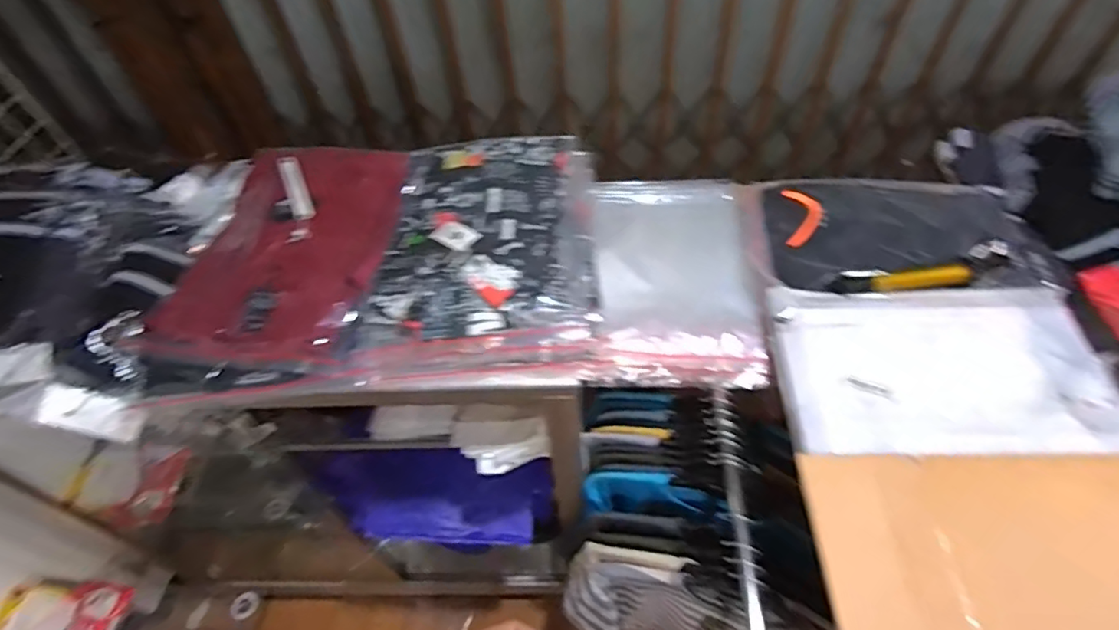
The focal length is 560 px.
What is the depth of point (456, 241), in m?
0.74
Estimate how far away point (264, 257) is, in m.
0.73
